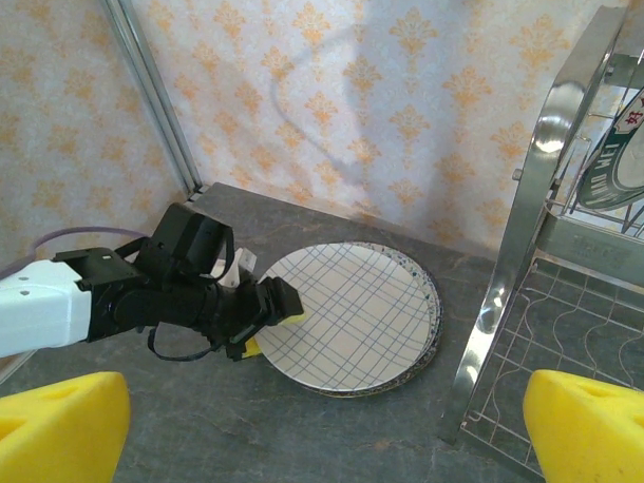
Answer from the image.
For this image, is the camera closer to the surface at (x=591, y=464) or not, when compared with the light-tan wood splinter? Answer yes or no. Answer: light-tan wood splinter not visible
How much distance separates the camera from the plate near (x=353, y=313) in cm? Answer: 60.2 cm
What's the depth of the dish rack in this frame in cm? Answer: 34.5 cm
